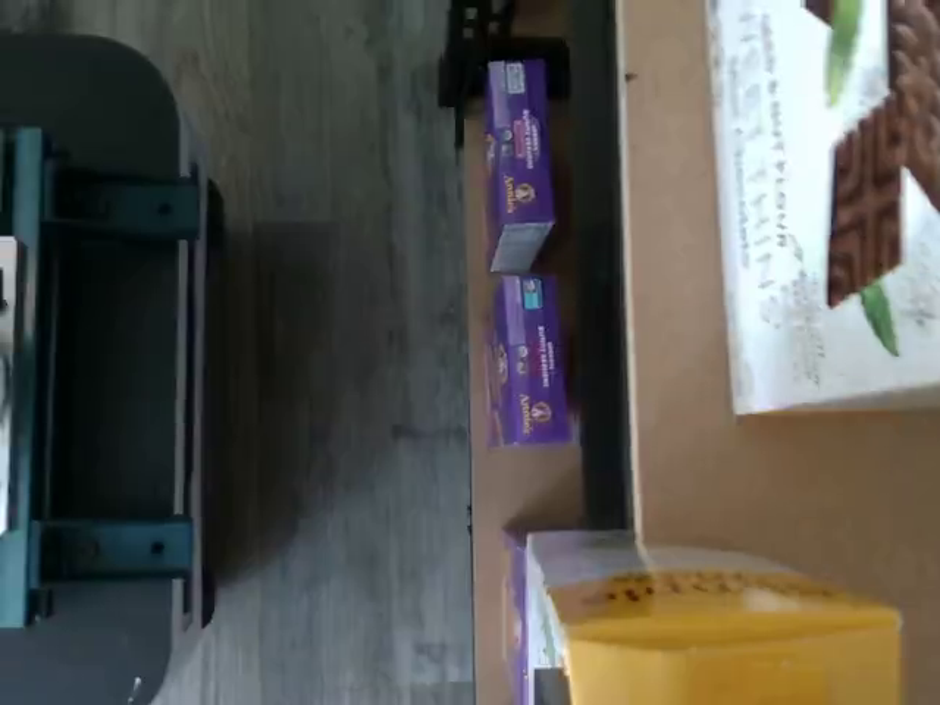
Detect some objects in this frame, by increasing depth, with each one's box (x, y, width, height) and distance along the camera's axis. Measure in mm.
- white chocolate box: [708, 0, 232, 414]; 198 mm
- purple box: [488, 275, 83, 171]; 718 mm
- purple box: [486, 60, 69, 212]; 734 mm
- purple box: [504, 532, 26, 173]; 760 mm

